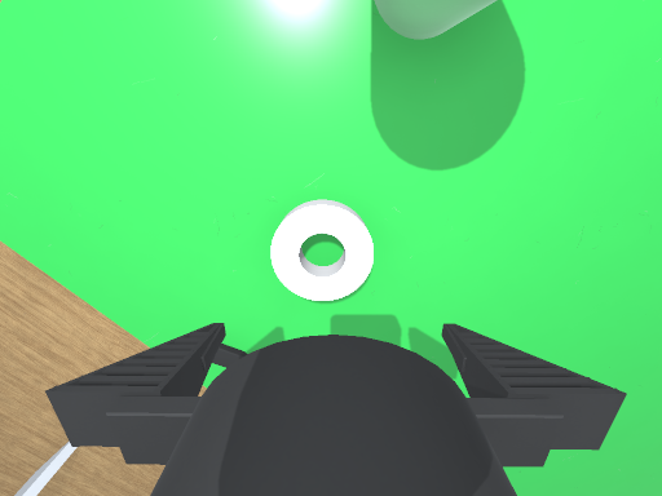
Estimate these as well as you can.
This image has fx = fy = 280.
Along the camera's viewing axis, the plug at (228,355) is 233 mm out.
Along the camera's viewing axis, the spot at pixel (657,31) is 166 mm out.
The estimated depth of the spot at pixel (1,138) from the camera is 183 mm.
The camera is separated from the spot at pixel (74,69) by 170 mm.
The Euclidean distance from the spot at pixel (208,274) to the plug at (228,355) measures 72 mm.
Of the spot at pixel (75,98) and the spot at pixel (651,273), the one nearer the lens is the spot at pixel (75,98).
